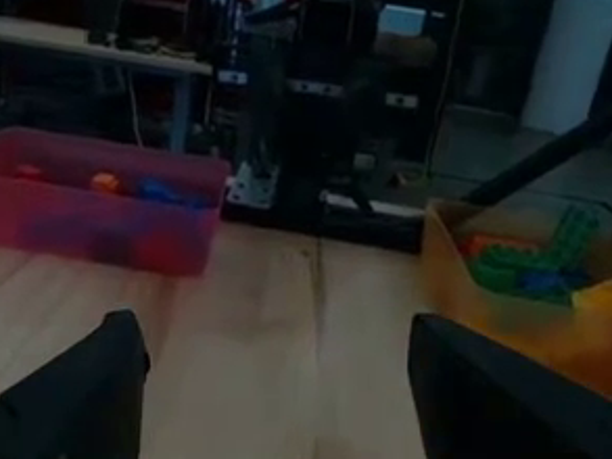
1. Does the spot at 19,149 appear closer to the camera than the spot at 565,5 in this picture? True or false?
true
2. Am I right that the spot at 57,263 is closer to the camera than the spot at 182,65, or not? True or false?
true
3. Please compute the straight-line distance between the spot at 594,387 and the spot at 182,65. [centimeters] Use a full sentence.
The Euclidean distance from the spot at 594,387 to the spot at 182,65 measures 259.4 centimetres.
4. Relative to the camera, is the spot at 72,147 farther off than the spot at 565,443? True or false?
true
5. Determine whether the spot at 594,387 is positioned at a distance of less than 20 centimetres from the camera. True or false?
false
6. How far are the spot at 72,147 and the spot at 565,443 from each other, in centimeters? Use a full sentence.
A straight line from the spot at 72,147 to the spot at 565,443 would be 73.3 centimetres long.
